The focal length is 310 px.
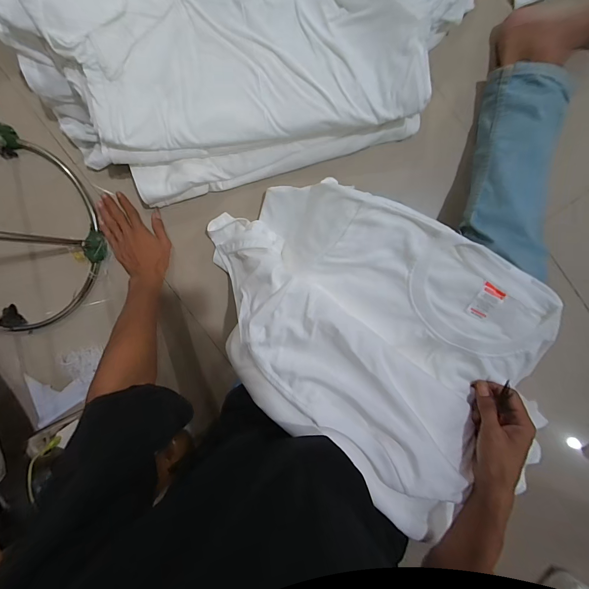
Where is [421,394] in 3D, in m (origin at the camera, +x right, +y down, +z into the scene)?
(0.171, 0.135, 0.420)

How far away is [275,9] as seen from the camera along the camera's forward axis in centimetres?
45.6

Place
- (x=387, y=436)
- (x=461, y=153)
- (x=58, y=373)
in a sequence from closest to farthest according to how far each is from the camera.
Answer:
(x=387, y=436), (x=461, y=153), (x=58, y=373)

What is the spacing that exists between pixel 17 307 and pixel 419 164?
2.676 ft

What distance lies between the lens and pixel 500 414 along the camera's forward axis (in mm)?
411

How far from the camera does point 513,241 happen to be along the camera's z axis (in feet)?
1.446

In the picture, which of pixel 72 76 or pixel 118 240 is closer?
pixel 72 76

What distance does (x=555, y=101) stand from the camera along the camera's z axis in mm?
465

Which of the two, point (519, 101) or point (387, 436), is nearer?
point (387, 436)

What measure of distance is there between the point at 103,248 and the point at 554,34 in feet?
2.788

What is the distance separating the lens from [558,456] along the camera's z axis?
0.642 meters

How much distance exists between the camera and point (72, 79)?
44.4cm

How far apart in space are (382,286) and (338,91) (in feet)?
0.998

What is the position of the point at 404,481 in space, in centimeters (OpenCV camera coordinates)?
(13.9, 23.6, 39.3)

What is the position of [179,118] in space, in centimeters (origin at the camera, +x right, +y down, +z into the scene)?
(-17.8, -27.2, 48.3)

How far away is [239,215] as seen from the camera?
22.43 inches

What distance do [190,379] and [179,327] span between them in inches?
4.08

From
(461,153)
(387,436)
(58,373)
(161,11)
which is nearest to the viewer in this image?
(387,436)

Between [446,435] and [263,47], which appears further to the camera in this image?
[263,47]

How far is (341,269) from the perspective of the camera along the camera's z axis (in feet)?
1.494

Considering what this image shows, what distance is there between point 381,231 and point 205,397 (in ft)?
1.459

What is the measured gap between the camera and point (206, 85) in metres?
0.479

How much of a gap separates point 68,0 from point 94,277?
0.403m
